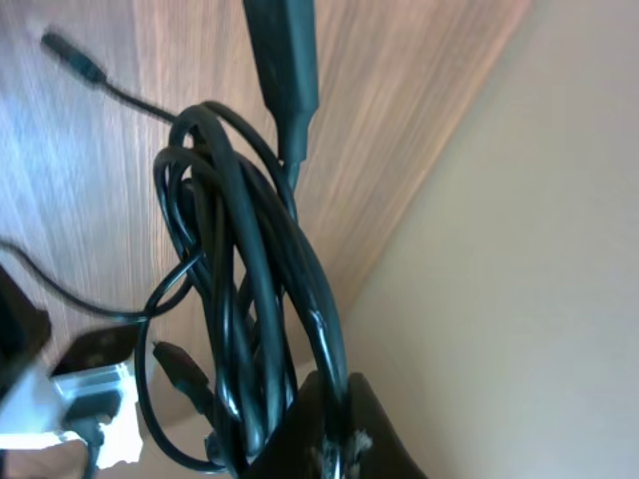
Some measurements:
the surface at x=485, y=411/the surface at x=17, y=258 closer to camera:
surface at x=17, y=258
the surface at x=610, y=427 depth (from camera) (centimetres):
48.6
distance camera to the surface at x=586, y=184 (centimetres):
44.3
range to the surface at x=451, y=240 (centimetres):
62.4
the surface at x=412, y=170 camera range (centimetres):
58.5
